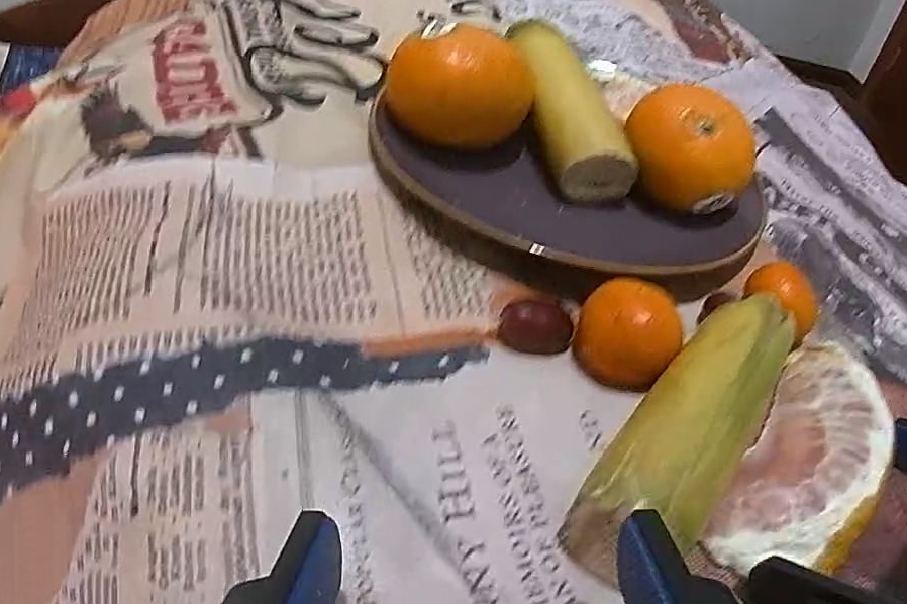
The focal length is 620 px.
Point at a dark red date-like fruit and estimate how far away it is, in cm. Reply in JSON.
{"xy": [534, 325], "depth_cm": 21.1}
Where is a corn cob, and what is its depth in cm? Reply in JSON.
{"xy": [694, 414], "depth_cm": 16.7}
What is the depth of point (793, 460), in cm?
18.5
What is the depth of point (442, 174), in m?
0.26
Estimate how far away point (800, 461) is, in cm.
18.3
